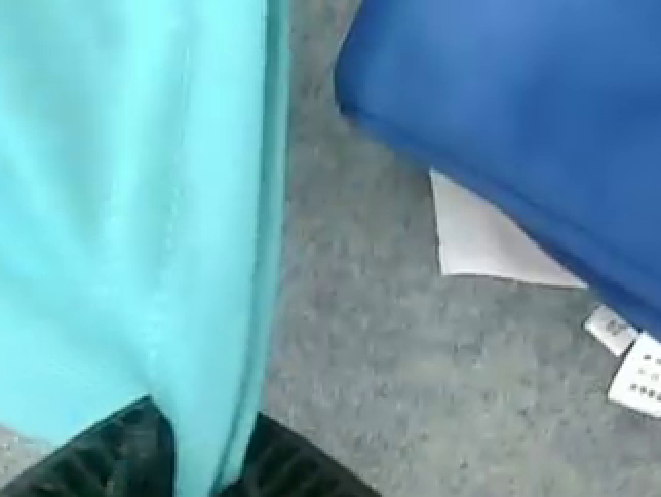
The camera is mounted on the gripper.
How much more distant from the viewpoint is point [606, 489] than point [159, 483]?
Around 14.9 cm deeper.
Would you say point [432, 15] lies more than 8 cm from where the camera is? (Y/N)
Y
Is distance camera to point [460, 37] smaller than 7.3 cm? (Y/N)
N
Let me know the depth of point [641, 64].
Around 17.4 cm.
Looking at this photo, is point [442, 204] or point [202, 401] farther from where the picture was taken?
Point [442, 204], by depth.
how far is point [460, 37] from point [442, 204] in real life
About 7.3 cm.
